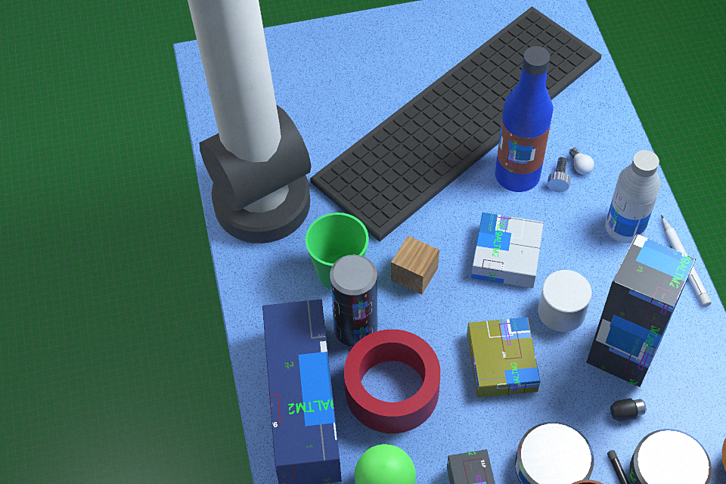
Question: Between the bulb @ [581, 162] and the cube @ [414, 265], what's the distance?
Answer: ~0.28 m.

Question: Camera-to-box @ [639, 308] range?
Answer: ~1.25 m.

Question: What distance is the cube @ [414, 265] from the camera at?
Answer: ~1.43 m.

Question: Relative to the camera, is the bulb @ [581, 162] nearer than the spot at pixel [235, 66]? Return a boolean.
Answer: False

